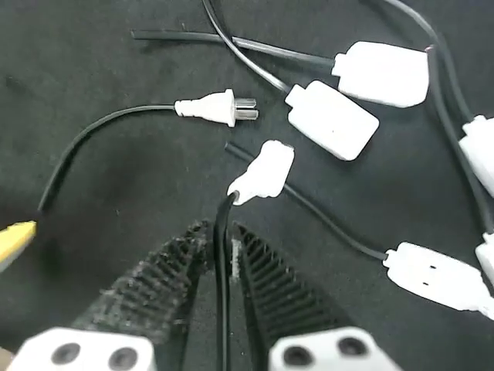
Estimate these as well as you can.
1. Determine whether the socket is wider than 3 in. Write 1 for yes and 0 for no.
0
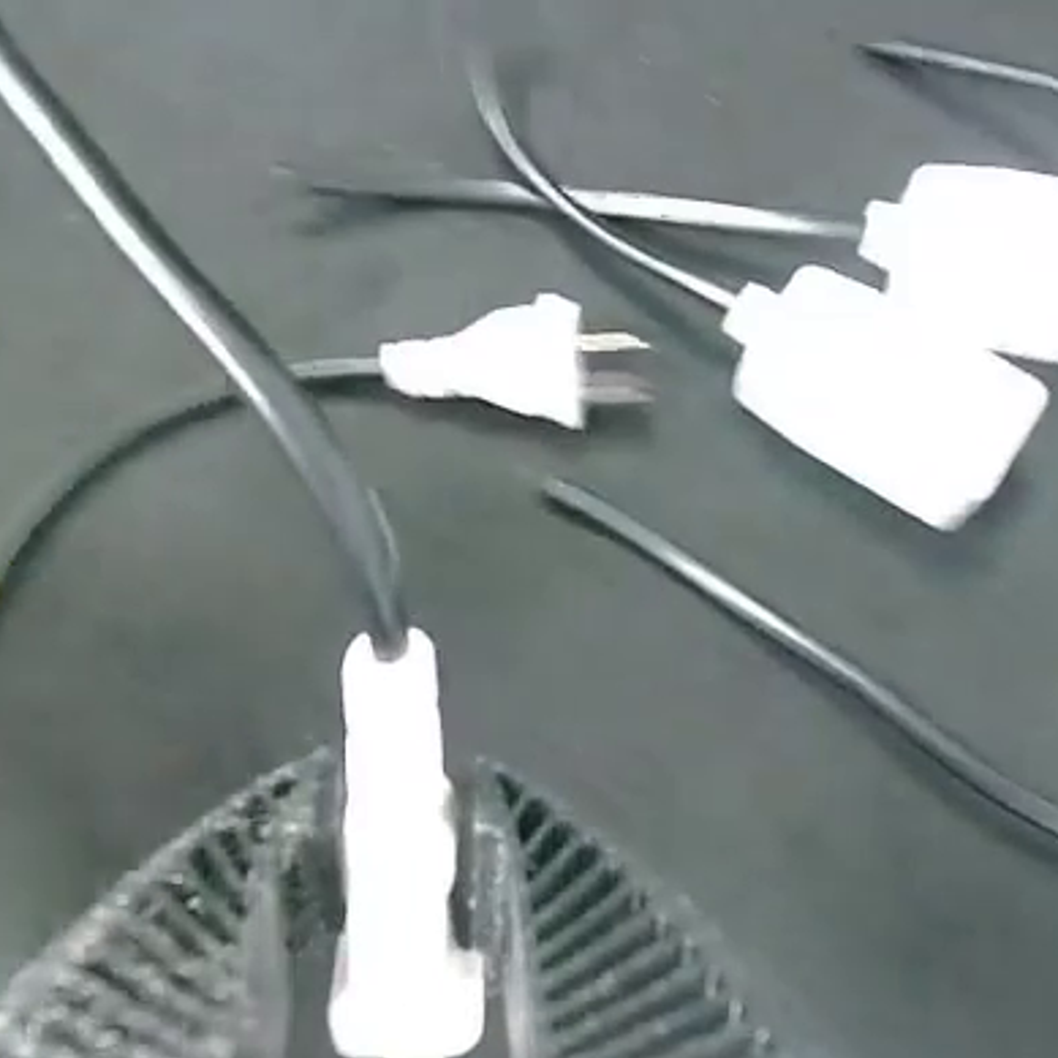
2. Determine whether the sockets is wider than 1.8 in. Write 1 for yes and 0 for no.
0
